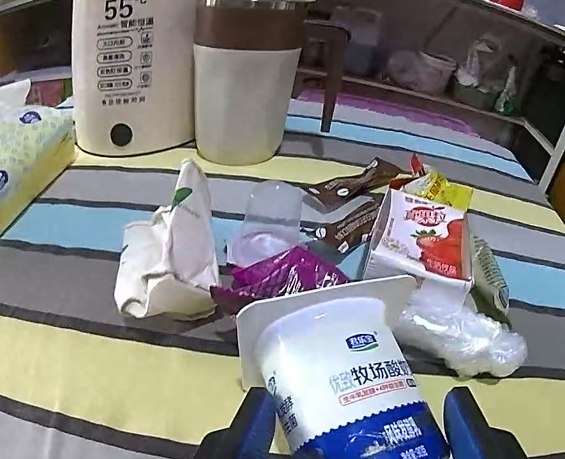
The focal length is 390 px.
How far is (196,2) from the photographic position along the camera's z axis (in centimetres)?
25.6

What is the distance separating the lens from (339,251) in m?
0.225

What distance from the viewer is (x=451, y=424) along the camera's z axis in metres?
0.094

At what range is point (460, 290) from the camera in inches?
6.60

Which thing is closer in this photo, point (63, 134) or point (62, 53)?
point (63, 134)

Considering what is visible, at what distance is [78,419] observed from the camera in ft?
0.439

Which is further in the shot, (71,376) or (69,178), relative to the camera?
(69,178)

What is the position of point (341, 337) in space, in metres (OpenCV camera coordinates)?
(0.017, 0.032, 0.114)

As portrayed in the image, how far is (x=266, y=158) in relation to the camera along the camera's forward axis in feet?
1.071

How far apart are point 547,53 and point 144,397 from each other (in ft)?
4.814

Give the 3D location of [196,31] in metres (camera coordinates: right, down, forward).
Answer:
(-0.070, -0.149, 0.265)

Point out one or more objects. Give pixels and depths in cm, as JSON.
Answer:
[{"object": "striped tablecloth", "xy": [47, 345], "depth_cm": 16.2}]

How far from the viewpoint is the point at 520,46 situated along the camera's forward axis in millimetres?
1061

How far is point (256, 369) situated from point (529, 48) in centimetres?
142.0

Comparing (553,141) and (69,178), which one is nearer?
(69,178)

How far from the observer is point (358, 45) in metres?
1.088

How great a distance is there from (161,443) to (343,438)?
0.078m

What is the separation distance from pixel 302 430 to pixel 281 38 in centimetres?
25.2
